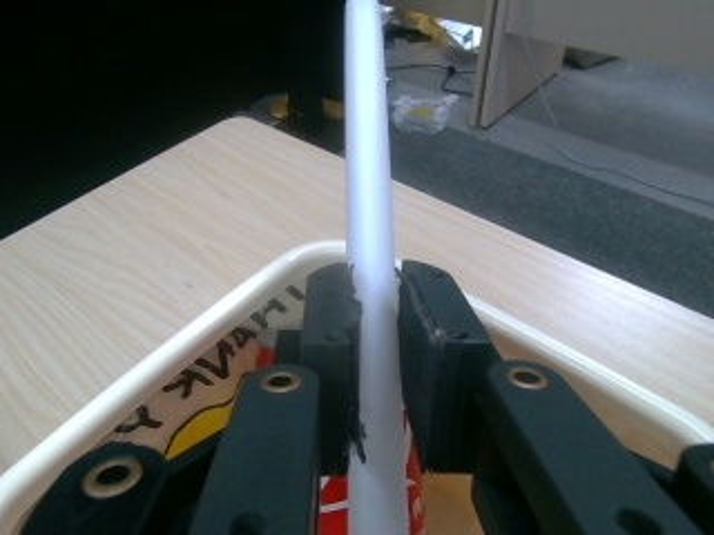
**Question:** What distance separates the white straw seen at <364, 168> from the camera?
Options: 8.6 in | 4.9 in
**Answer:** 4.9 in

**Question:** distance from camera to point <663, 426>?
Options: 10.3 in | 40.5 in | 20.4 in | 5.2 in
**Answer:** 5.2 in

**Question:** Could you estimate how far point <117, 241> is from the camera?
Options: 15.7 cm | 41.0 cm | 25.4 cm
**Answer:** 41.0 cm

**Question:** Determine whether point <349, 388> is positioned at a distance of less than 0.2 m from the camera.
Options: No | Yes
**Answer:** Yes

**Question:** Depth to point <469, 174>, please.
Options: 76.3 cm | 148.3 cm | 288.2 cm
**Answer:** 148.3 cm

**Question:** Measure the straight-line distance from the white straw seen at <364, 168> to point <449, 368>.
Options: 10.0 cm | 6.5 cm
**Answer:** 6.5 cm

